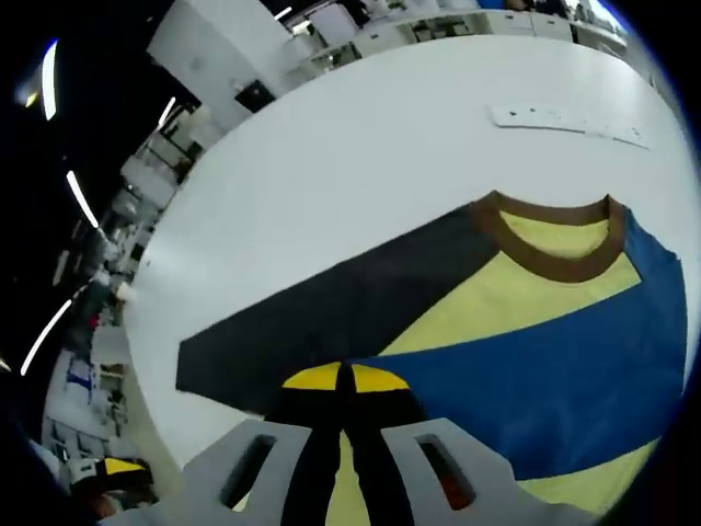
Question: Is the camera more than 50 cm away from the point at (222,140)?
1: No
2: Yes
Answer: 2

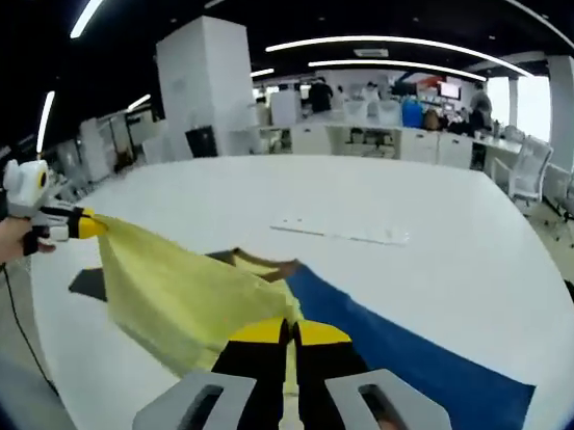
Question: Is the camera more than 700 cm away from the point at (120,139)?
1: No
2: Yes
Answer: 1

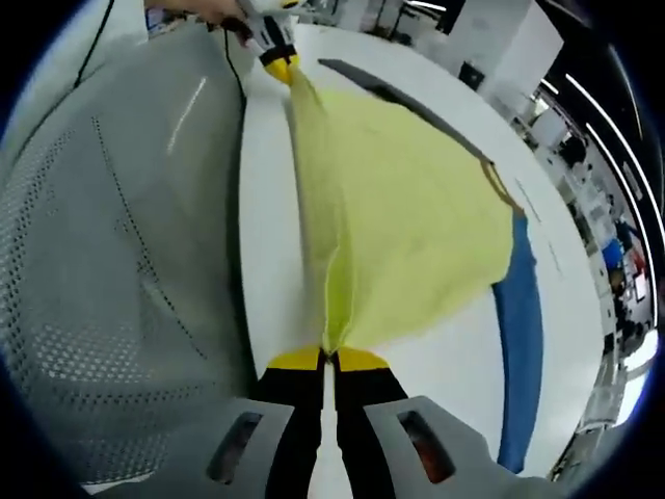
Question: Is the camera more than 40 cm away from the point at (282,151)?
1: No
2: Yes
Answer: 1

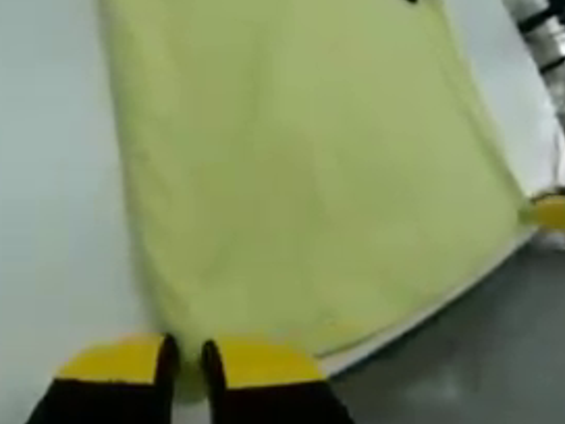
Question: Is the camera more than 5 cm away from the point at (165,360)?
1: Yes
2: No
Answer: 1

